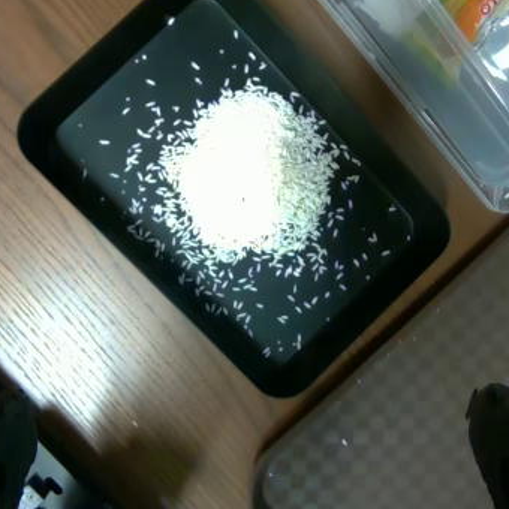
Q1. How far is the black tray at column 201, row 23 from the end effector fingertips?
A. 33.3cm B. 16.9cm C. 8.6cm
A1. A

